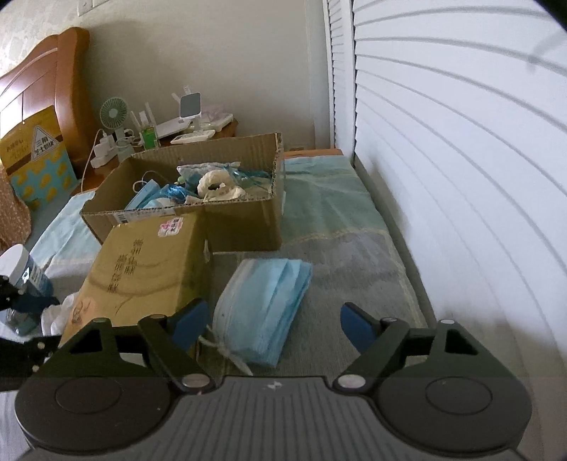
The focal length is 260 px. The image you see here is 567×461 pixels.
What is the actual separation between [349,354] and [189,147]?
304 millimetres

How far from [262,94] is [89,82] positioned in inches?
27.89

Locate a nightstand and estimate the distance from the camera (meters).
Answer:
[104,170], 0.699 meters

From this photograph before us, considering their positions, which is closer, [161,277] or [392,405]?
[392,405]

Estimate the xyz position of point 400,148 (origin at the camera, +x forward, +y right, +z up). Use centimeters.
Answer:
(23.9, 13.2, 9.9)

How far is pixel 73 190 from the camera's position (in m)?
0.680

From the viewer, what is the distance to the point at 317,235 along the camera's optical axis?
0.259 metres

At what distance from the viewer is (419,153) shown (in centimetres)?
19.9

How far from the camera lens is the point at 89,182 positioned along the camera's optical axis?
2.141ft

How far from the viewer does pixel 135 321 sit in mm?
141

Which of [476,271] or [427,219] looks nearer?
[476,271]

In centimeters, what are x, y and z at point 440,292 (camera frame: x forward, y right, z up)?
(18.2, 13.5, -3.9)

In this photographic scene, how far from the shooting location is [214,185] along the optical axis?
27.5 centimetres

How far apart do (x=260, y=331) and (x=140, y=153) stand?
309 millimetres

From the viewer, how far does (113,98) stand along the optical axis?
0.605 m

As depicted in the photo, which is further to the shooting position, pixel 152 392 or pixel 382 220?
pixel 382 220

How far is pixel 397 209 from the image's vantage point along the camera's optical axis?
26.8 centimetres

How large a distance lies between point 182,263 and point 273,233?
9.4cm
